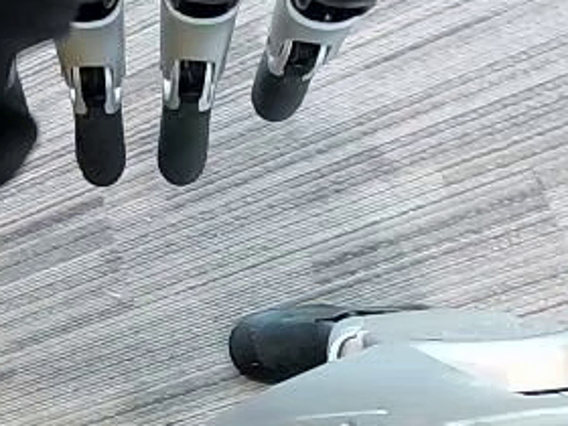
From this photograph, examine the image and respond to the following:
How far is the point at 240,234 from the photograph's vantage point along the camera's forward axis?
56.6 cm

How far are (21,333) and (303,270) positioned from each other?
281 millimetres

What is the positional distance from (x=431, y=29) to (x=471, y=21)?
0.106 ft

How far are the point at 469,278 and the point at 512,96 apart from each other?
0.15 meters

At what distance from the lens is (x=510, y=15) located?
56.8cm

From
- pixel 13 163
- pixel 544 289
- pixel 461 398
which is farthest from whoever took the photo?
pixel 544 289

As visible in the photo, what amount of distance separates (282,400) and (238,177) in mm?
396

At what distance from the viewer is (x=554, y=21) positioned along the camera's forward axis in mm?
562

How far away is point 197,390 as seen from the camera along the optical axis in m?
0.55

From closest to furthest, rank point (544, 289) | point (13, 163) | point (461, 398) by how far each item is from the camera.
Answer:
point (13, 163) → point (461, 398) → point (544, 289)

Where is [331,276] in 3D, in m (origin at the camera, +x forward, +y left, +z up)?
(0.552, -0.038, -0.055)

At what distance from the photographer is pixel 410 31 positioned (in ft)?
1.89

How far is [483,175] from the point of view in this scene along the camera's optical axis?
21.69 inches

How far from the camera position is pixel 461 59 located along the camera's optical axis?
1.861 ft

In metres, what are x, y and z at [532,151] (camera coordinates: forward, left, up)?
(0.550, -0.194, 0.051)

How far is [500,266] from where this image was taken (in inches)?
21.21

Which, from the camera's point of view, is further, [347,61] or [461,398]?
[347,61]

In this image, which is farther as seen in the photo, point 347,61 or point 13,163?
point 347,61

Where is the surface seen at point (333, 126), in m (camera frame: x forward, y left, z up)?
(0.571, -0.042, 0.078)

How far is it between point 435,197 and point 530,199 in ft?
0.23

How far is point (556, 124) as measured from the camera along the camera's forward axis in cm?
55.0

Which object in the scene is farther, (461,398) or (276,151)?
(276,151)

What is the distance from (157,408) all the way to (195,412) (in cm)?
3.6
